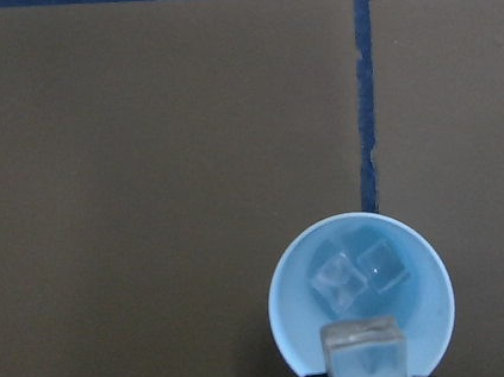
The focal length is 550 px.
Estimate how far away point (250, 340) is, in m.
0.311
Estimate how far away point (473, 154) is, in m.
0.317
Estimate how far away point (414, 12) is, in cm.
32.8
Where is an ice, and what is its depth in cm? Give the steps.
Pixel: (366, 354)
Edge pixels: (326, 367), (405, 356)
Apparent span = √((405 - 326)² + (367 - 356)²) = 80 px
Real span ≈ 2.4 cm
Depth = focal length × real span / apparent span = 550 × 2.4 / 80 = 16.5 cm
